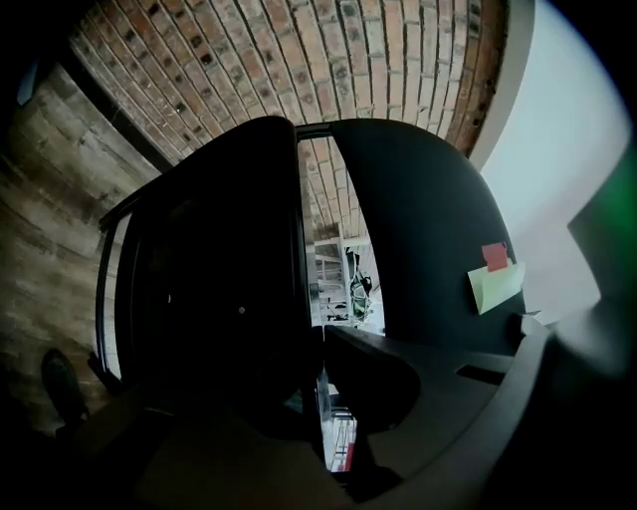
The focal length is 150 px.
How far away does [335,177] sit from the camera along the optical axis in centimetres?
65.0

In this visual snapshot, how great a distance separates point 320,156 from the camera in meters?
0.548

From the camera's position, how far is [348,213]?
2.949 feet

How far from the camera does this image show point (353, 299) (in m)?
1.243

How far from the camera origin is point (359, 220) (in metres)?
0.970

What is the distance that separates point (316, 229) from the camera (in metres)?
1.045

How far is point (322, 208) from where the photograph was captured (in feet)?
2.782

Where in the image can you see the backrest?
(418,249)

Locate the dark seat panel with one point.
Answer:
(209, 299)

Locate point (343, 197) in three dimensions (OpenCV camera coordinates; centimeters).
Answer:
(14.5, -29.7, 77.5)

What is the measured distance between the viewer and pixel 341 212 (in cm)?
88.9
